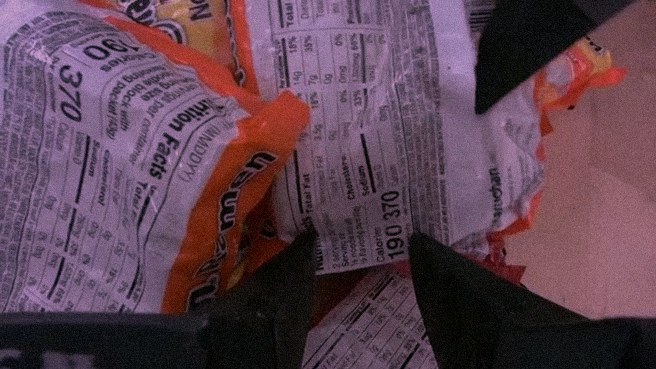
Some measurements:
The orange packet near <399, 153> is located 3 centimeters from the end effector's fingertips.
